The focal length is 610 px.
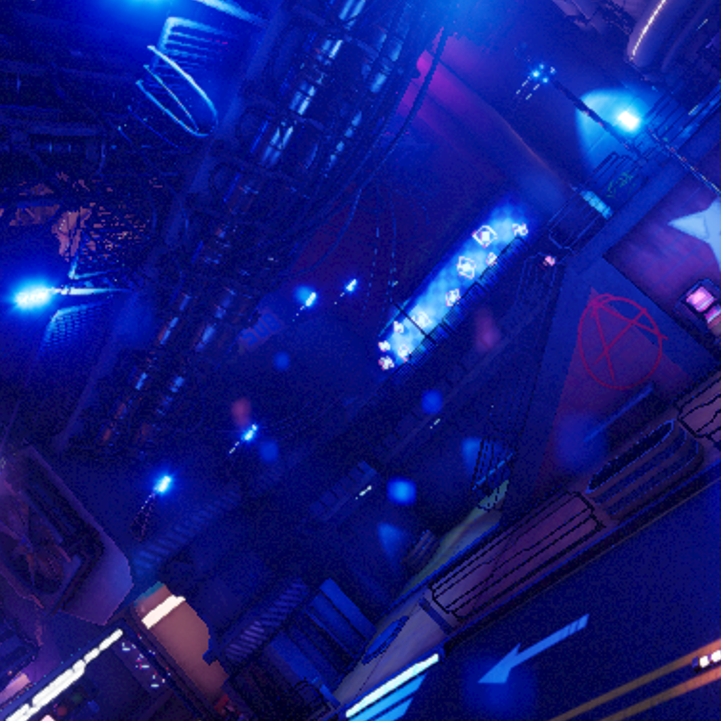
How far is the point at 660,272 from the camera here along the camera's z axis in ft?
55.1

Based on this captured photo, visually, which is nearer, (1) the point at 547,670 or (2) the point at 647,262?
(1) the point at 547,670

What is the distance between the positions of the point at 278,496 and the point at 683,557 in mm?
20680

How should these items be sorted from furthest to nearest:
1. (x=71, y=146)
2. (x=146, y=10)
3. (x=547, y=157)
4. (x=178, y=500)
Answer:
(x=547, y=157) > (x=178, y=500) > (x=146, y=10) > (x=71, y=146)

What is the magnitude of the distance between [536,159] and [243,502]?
67.2ft

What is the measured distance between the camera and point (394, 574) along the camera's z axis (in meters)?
26.1

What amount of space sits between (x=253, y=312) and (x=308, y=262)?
19322mm

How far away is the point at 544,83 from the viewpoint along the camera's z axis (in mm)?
34339

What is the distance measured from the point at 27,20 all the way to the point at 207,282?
309 inches

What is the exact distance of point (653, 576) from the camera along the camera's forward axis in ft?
33.2

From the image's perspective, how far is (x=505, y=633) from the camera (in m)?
13.2

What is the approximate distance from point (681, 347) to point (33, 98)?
1798 centimetres

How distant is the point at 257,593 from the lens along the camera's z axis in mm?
22494

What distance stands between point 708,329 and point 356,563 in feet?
51.9

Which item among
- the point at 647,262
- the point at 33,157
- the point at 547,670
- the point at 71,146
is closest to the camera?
the point at 547,670

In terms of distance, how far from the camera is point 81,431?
2040 cm

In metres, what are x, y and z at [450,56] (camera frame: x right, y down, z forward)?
(5.17, -17.59, 36.23)

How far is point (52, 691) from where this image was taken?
67.1 feet

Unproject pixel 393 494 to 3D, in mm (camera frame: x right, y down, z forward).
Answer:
(1551, 6556, 29639)

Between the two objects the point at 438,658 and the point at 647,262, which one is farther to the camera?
the point at 647,262

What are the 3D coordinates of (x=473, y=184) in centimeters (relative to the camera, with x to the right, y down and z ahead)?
(573, -895, 3176)

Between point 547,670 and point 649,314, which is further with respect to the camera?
point 649,314

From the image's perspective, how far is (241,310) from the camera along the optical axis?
717 inches
